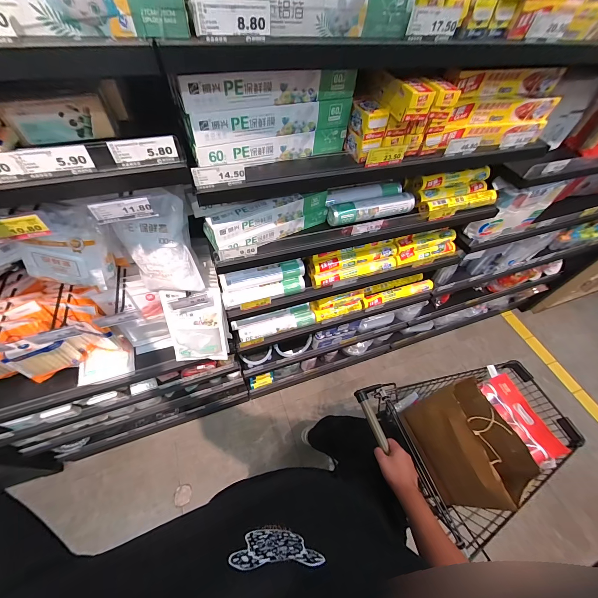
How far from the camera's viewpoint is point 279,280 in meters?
0.850

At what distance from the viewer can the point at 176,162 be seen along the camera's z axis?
0.455 meters

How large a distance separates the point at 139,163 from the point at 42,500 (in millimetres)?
1724

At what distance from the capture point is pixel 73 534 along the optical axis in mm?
1295

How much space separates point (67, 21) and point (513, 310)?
2.837 meters

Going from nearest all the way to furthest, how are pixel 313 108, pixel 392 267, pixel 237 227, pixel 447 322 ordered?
pixel 313 108 → pixel 237 227 → pixel 392 267 → pixel 447 322

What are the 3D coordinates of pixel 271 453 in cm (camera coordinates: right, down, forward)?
(-14.6, 82.1, 147.1)

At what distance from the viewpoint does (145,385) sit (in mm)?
1071

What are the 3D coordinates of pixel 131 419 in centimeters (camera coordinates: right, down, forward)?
(-74.1, 53.1, 122.3)

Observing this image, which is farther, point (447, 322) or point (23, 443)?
point (447, 322)

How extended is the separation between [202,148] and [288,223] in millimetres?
270

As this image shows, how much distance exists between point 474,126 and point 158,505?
73.51 inches

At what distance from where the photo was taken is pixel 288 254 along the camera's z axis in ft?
2.531

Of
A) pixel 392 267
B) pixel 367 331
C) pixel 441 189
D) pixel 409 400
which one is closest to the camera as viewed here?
pixel 441 189

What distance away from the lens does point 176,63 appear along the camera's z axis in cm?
39.1

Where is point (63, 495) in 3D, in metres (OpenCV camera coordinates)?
(-1.149, 0.957, 1.351)

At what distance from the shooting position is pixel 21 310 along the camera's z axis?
2.378ft

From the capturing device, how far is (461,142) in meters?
0.629

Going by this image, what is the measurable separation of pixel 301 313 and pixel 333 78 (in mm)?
738

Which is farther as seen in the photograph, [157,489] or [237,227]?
[157,489]

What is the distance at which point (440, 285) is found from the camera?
130.7 cm

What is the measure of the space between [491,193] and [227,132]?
0.795 m

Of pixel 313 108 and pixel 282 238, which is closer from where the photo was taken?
pixel 313 108
